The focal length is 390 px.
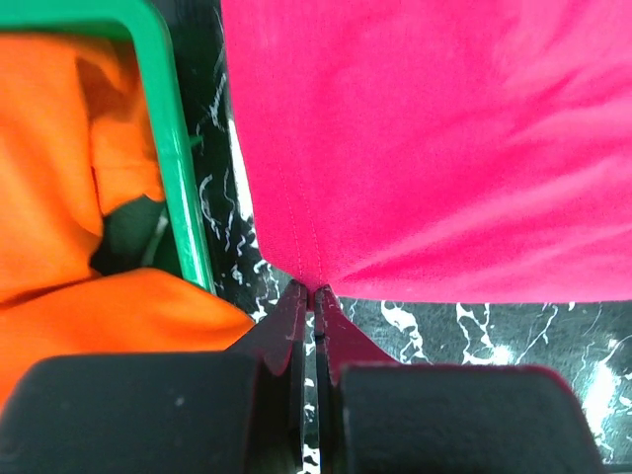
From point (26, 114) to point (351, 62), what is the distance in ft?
0.467

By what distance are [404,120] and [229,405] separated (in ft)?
0.636

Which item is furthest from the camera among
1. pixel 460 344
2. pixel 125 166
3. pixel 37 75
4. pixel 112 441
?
pixel 460 344

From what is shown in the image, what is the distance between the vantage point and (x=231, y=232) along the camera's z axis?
244 millimetres

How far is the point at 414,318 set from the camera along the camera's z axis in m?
0.279

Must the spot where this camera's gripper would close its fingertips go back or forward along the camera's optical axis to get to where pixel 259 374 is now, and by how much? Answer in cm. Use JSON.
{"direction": "back", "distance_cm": 11.1}

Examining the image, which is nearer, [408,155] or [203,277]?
[203,277]

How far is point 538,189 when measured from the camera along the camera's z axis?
218 mm

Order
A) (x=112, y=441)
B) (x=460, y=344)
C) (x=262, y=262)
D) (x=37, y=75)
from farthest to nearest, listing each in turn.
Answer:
(x=460, y=344), (x=262, y=262), (x=37, y=75), (x=112, y=441)

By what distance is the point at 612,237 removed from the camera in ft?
0.736

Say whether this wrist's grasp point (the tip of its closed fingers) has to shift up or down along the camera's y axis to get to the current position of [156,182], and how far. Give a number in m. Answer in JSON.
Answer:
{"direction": "up", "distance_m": 0.046}

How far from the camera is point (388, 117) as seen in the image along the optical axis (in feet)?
0.656

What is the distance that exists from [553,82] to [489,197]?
0.219 feet

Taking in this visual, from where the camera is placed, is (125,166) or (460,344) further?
(460,344)

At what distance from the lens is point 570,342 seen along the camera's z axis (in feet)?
0.968

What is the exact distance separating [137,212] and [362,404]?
0.195 metres

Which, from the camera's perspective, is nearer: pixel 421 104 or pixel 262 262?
pixel 421 104

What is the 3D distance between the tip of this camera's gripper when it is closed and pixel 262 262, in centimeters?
11.2

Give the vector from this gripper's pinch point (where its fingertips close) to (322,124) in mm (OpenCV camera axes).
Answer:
(4, -79, 49)

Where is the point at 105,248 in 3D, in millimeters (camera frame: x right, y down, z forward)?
(-114, 4, 206)

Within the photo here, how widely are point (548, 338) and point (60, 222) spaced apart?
0.327m

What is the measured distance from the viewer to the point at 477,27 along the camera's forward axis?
0.185 m

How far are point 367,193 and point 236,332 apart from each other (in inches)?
3.95

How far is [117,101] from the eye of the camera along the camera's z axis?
0.556ft

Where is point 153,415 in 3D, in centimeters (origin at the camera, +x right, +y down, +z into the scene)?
(-1.3, 1.4, 3.1)

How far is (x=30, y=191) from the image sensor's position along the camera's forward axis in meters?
0.158

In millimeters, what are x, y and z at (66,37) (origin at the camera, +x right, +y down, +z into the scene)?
(-98, -80, 149)
